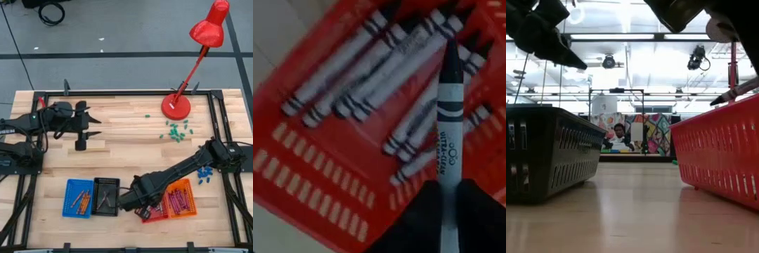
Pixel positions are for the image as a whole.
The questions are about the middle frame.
Prompt: Estimate how far from the lens the grey-white paper-wrapped crayon seen at x=448, y=146 is. Answer in inches.
Response: 3.8

Prompt: Estimate how far from the lens the spot at pixel x=262, y=249 is. Answer in inches.
Response: 9.8

Prompt: Estimate how far from the lens the spot at pixel x=387, y=210 is. Answer in inches.
Response: 8.0

Prompt: Estimate how far from the lens the spot at pixel x=299, y=251 is. Answer in inches.
Response: 9.7

Prompt: Estimate how far from the lens the spot at pixel x=458, y=107 is. Answer in inches.
Response: 3.8

